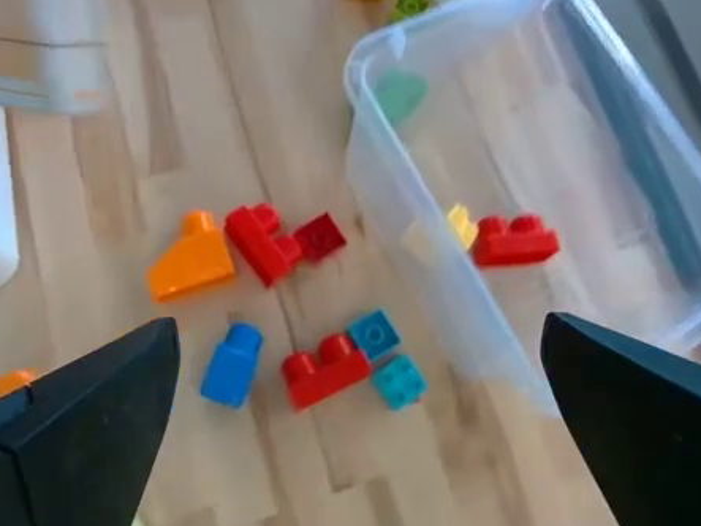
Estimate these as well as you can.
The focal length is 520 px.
(1) Ranking the objects by how close they appear to the image's bottom edge, closest first, does the red block at (516, 238) rank above the blue block at (234, 363)?
Solution: No.
(2) If a cover slid in from the right edge of the image, would the blue block at (234, 363) be hidden after or before the red block at (516, 238)?
Solution: After.
(3) Is the claim 'the blue block at (234, 363) is not on the right side of the photo' correct?
Solution: Yes.
(4) If a pointer landed on the red block at (516, 238) when it was meant for the orange block at (189, 257), which direction would correct it, right or left?
Solution: Left.
(5) If paint floods the photo upward from the bottom, does the orange block at (189, 257) stay clear of it longer than the blue block at (234, 363)?
Solution: Yes.
